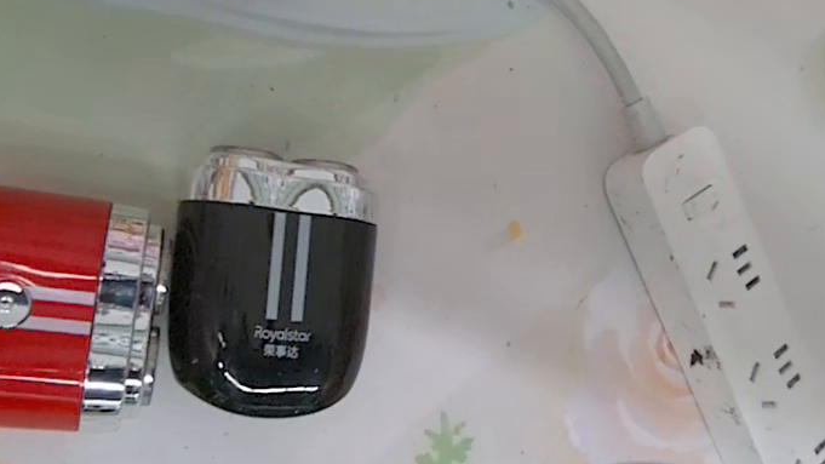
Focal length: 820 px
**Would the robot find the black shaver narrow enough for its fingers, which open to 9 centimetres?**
Yes

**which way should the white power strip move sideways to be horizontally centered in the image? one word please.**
Left

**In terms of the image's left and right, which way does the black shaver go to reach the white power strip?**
Right

